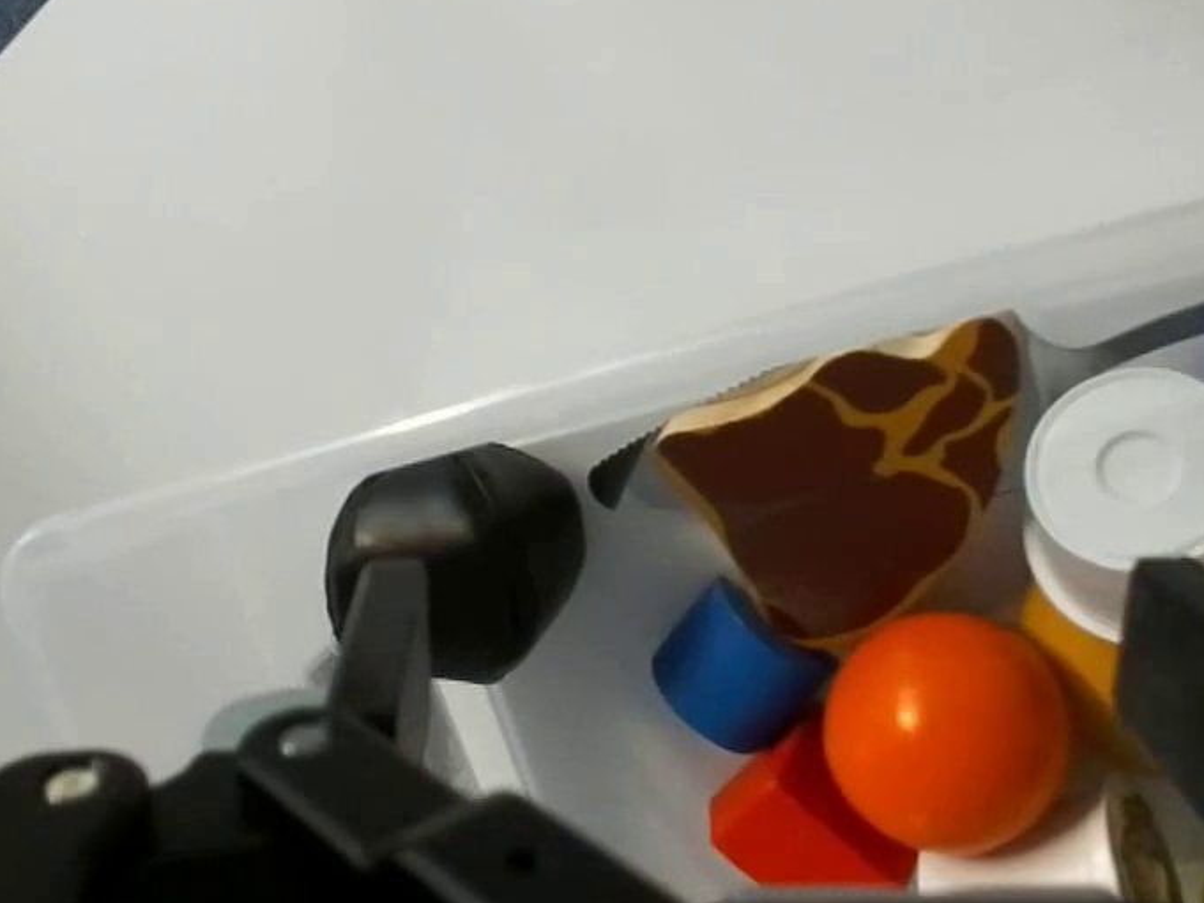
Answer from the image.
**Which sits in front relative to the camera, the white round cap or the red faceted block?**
the white round cap

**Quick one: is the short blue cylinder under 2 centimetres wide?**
no

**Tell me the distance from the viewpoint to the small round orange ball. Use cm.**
26.2 centimetres

